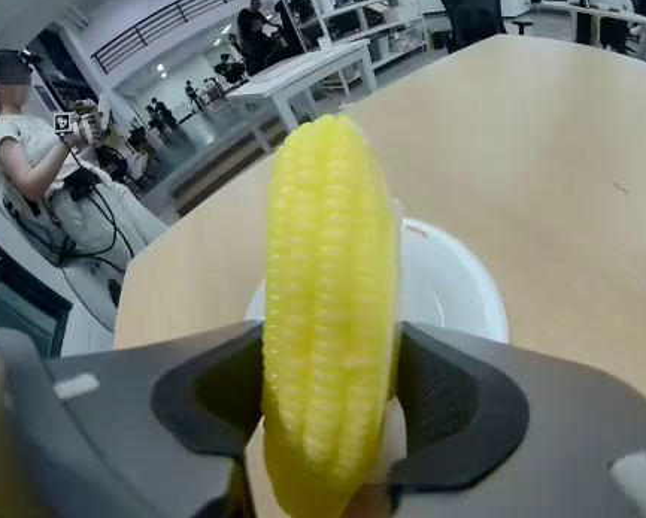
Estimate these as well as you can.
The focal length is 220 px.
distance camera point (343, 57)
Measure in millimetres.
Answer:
From the viewpoint of this photo, point (343, 57) is 730 mm away.
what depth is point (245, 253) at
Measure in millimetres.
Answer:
In this image, the depth of point (245, 253) is roughly 218 mm.
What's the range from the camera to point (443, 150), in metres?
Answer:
From the viewpoint of this photo, point (443, 150) is 0.186 m away.
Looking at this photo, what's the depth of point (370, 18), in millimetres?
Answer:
The z-distance from the camera to point (370, 18) is 2455 mm.
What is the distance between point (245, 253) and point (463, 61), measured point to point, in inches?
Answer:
The direct distance between point (245, 253) and point (463, 61) works out to 19.8 in.
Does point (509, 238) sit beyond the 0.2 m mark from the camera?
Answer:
no
